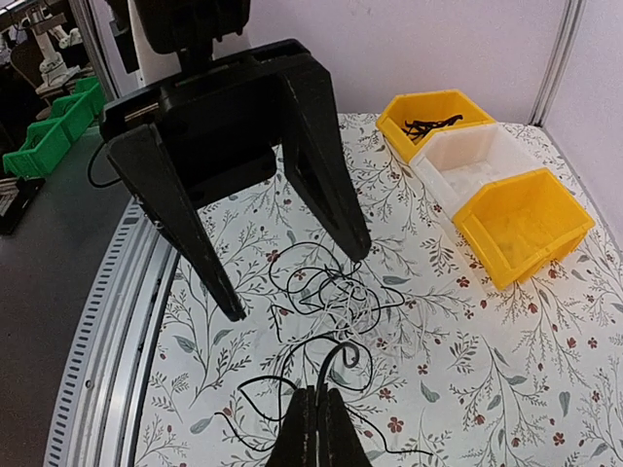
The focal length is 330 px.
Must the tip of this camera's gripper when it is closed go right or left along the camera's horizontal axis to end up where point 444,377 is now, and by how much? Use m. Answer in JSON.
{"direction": "right", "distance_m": 0.141}

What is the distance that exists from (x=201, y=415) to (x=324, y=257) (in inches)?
9.62

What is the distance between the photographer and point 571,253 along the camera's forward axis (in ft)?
1.320

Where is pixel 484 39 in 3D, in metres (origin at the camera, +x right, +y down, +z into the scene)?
(0.355, -0.397, 0.544)

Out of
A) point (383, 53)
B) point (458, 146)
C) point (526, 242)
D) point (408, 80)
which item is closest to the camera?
point (526, 242)

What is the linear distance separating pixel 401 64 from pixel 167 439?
0.742 metres

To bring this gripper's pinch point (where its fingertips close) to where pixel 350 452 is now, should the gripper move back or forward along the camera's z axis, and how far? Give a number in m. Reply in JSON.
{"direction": "back", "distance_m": 0.034}

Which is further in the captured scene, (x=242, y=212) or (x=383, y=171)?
(x=383, y=171)

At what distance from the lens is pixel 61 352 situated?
34.0 cm

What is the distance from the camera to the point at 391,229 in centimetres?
45.1

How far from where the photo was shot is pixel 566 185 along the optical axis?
49.5cm

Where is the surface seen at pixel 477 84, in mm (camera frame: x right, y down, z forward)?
(368, -328, 629)

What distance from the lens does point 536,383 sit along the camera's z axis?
0.296 meters

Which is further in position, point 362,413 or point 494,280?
point 494,280

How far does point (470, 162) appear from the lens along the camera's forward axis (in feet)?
1.720

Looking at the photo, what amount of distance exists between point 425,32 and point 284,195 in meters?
0.438

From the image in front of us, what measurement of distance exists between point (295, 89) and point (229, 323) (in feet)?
1.023

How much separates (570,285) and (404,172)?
318mm

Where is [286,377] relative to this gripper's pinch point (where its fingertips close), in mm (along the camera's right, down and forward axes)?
(-29, 104, 236)

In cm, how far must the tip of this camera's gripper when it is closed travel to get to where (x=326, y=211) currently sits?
7.9

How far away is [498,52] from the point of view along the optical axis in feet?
1.837

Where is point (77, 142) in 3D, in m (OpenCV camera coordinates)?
(-0.590, -0.222, 0.667)

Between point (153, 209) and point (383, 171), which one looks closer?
point (153, 209)

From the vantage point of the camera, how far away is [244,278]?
411 mm

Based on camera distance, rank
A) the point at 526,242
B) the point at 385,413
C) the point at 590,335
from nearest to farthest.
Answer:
the point at 385,413 → the point at 590,335 → the point at 526,242

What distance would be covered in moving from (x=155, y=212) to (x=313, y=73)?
84mm

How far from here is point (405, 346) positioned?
1.131ft
